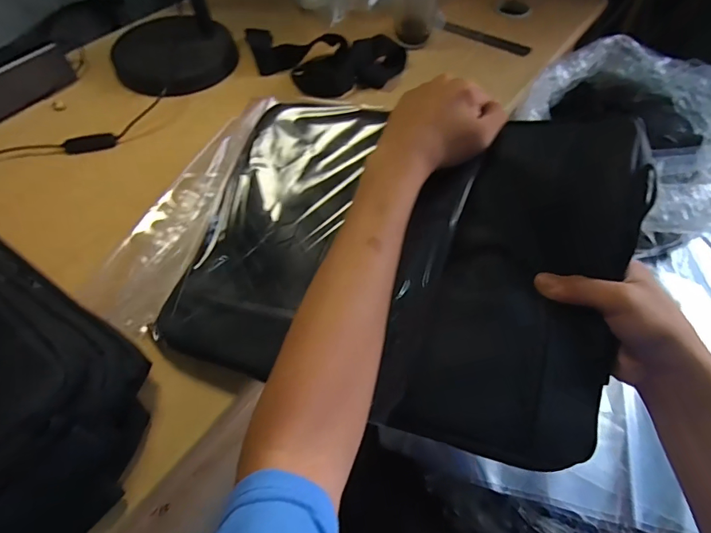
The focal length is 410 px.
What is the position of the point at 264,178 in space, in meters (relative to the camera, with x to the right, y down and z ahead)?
(-0.087, -0.085, 0.399)

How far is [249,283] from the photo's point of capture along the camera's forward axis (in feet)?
1.206

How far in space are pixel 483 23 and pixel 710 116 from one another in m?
0.383

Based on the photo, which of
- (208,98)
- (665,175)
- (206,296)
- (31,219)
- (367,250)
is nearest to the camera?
(367,250)

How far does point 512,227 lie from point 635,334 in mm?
112

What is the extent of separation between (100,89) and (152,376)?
1.456 ft

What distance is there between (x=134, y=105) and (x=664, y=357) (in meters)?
0.660

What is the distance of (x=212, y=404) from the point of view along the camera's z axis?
1.137ft

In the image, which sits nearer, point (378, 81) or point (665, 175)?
point (665, 175)

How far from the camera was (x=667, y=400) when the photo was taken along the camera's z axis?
0.884 feet

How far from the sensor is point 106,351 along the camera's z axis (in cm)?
31.7

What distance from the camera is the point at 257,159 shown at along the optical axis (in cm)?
41.4

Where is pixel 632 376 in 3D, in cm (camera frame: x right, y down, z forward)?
(19.9, 7.9, 28.3)

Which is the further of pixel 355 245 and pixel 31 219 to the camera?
pixel 31 219

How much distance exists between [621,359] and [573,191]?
0.126 m

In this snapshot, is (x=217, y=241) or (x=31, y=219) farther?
(x=31, y=219)

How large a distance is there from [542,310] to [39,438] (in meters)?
0.337

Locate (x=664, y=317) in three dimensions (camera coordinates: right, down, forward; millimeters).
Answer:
(204, 33, 258)

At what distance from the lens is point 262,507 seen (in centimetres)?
19.4

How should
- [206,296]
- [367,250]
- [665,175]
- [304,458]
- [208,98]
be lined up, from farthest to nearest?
[208,98]
[665,175]
[206,296]
[367,250]
[304,458]

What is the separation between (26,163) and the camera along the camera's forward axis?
485 mm

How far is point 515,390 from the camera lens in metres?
0.278

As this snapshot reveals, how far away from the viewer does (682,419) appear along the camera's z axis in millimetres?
264
